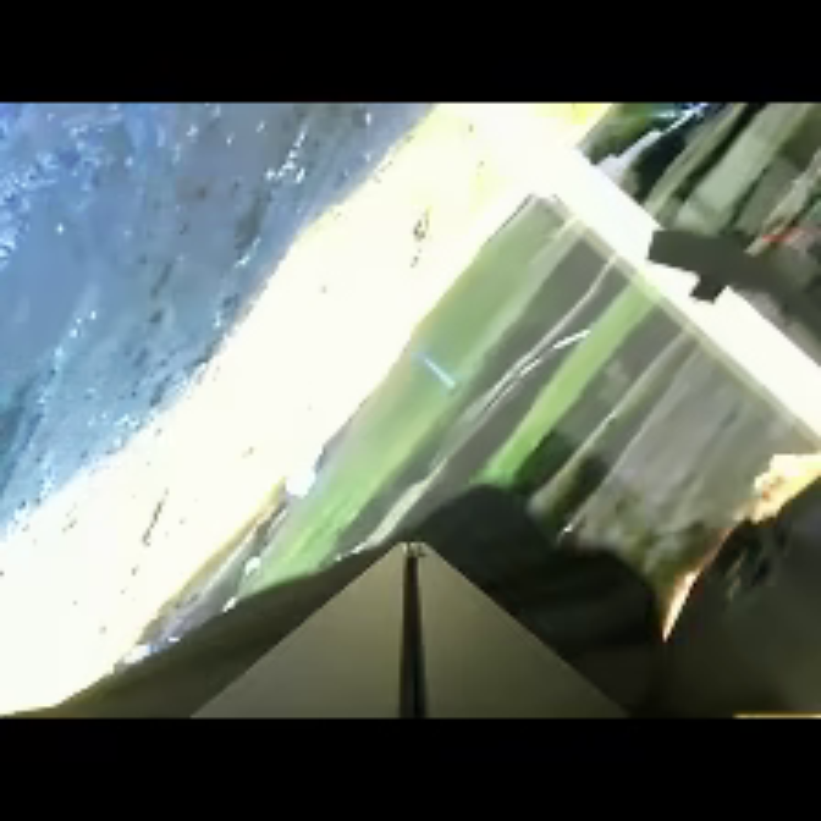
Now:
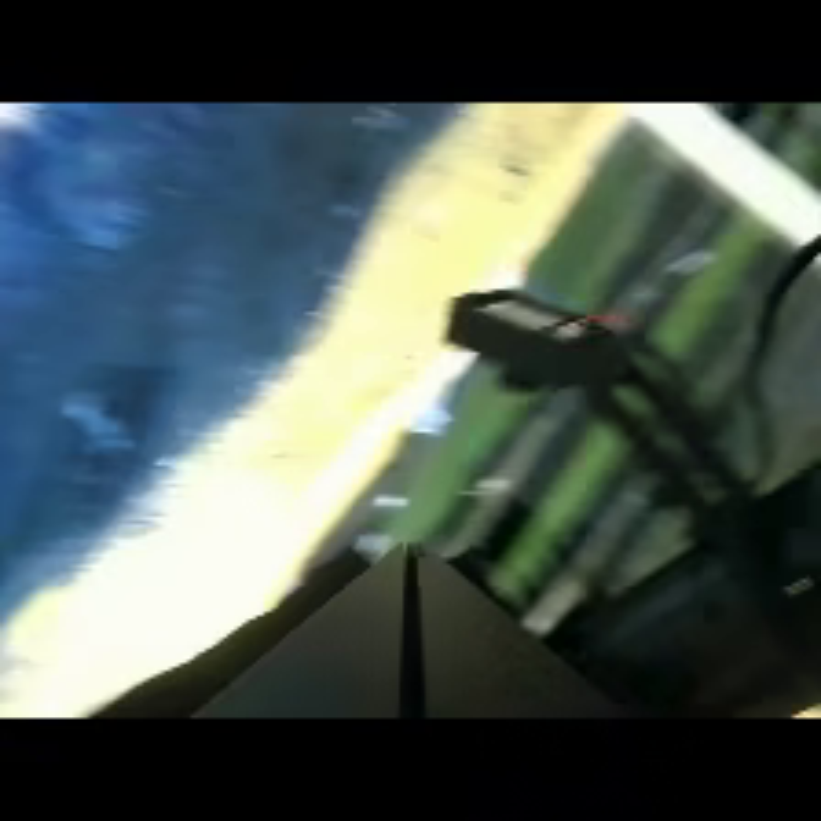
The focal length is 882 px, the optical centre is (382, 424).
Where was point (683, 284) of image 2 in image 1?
[552, 358]
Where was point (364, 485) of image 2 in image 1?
[209, 554]
